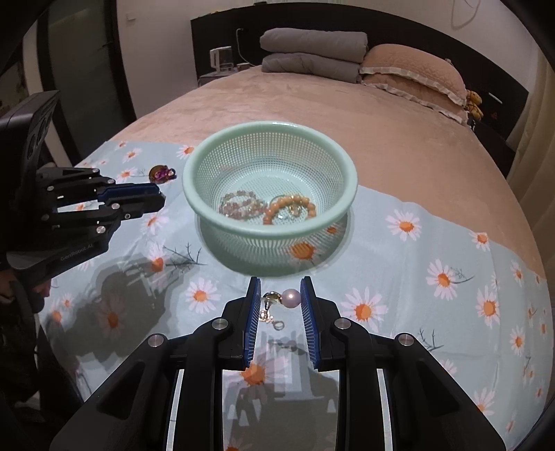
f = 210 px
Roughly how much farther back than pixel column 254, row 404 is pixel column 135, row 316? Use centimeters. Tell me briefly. Looks like 4 cm.
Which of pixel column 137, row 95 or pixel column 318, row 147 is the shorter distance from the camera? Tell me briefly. It looks like pixel column 318, row 147 is nearer.
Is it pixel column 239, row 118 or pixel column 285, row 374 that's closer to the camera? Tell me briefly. Looks like pixel column 285, row 374.
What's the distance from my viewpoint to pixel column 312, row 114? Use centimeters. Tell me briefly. Estimated at 52 cm.
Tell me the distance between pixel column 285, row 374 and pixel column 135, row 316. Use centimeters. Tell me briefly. About 18 cm.
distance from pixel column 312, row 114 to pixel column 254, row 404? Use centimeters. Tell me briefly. 62 cm or so.
